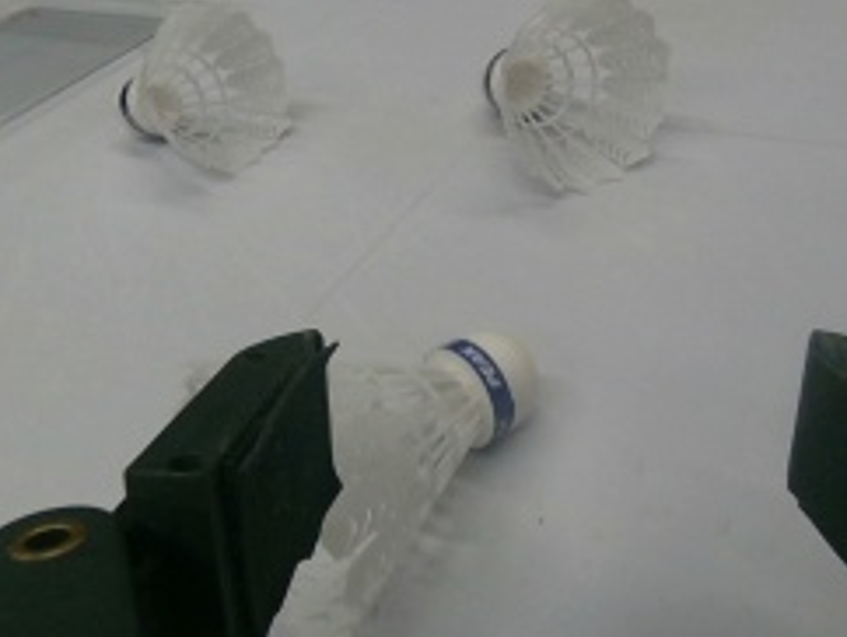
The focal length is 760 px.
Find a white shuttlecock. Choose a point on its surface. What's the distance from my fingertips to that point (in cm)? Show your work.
Where the fingertips would meet: pixel (563, 408), depth ~ 11.2 cm
White shuttlecock: pixel (208, 92), depth ~ 32.8 cm
Ahead = object depth - fingertip depth = 32.8 - 11.2 = 21.6 cm
Right of the fingertips ~ -13.6 cm
Down from the fingertips ~ -12.4 cm
Total distance = sqrt(ahead**2 + right**2 + down**2) = sqrt(21.6**2 + (-13.6)**2 + (-12.4)**2) = 28.4 cm
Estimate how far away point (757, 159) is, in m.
0.261
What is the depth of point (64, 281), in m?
0.269
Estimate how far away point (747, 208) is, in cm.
24.3
